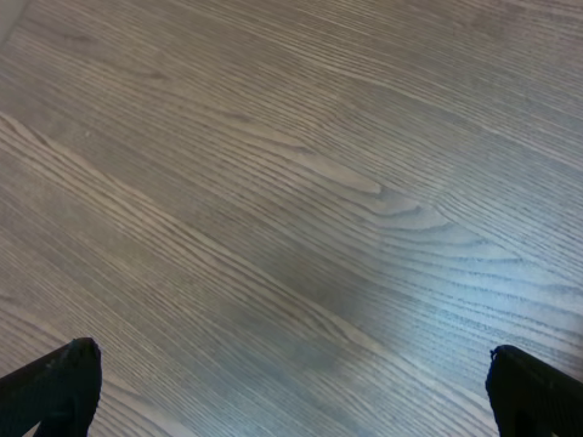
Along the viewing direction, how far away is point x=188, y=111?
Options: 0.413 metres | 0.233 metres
0.413 metres
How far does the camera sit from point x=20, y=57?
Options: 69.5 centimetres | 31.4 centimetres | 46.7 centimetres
46.7 centimetres
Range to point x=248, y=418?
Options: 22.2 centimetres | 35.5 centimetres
35.5 centimetres
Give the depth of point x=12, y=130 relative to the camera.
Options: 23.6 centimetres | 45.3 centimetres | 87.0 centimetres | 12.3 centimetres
45.3 centimetres
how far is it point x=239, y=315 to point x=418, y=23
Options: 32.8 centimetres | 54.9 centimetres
32.8 centimetres
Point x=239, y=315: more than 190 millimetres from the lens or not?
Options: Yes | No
Yes
